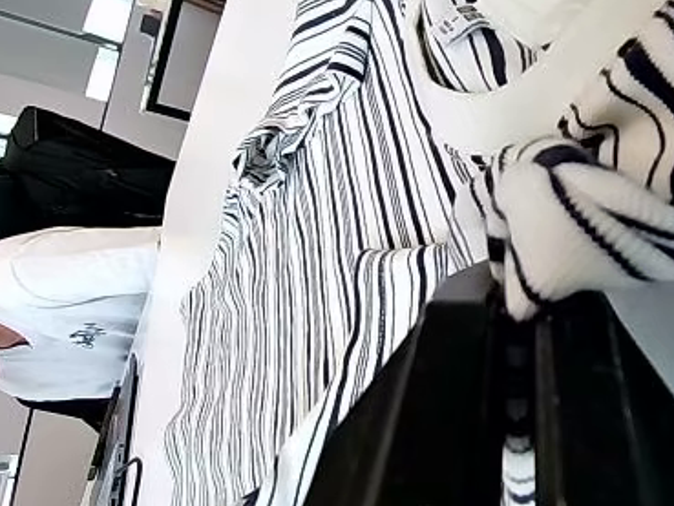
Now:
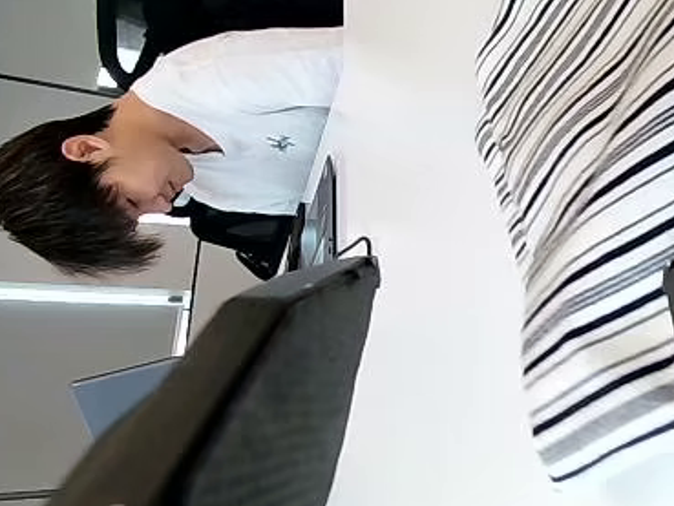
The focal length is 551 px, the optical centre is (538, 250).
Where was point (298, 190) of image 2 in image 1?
[116, 372]
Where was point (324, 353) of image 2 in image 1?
on the gripper
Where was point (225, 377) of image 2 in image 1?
on the gripper
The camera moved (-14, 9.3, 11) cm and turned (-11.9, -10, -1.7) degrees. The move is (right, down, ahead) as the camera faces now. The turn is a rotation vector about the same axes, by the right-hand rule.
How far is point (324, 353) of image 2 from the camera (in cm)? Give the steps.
Same point in image 1: it moves with the camera, so can't triangulate
Depth by eye ~ 8.0 cm
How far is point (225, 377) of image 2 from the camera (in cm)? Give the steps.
Same point in image 1: it moves with the camera, so can't triangulate
Depth by eye ~ 6.0 cm
